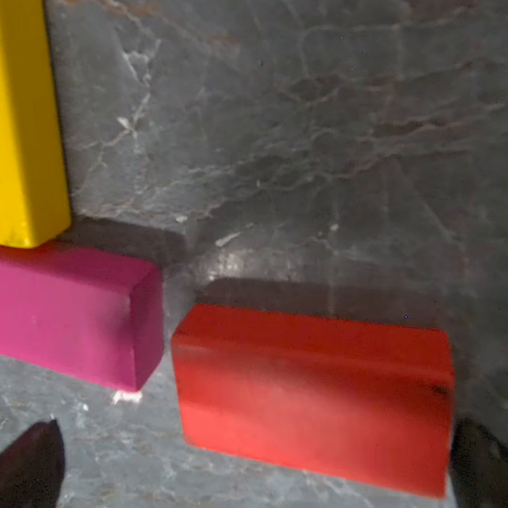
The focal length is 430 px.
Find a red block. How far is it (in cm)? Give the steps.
Position in the image: (312, 395)
Edges: (176, 385), (452, 416)
Size in the image = √((452 − 176)² + (416 − 385)²) = 278 px
Actual size ≈ 5.9 cm
Distance = focal length × actual size ÷ size in the image = 430 × 5.9 ÷ 278 = 9.1 cm
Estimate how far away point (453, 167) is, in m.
0.08
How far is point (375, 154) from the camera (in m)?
0.09
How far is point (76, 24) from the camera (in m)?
0.10
